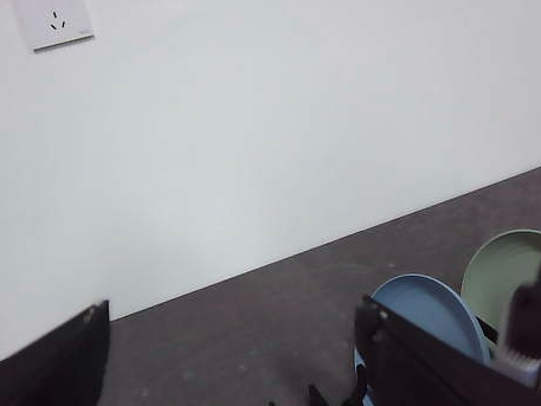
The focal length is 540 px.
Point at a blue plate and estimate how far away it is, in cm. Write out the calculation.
Position in the image: (420, 298)
Endpoints: (389, 280), (484, 337)
Size in pixels = sqrt((484 - 389)^2 + (337 - 280)^2) = 111 px
Physical size: about 12.8 cm
Distance = focal length * physical size / size in pixels = 540 * 12.8 / 111 = 62.3 cm
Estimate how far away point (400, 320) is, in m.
0.115
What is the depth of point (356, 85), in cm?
93.8
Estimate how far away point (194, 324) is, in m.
0.889
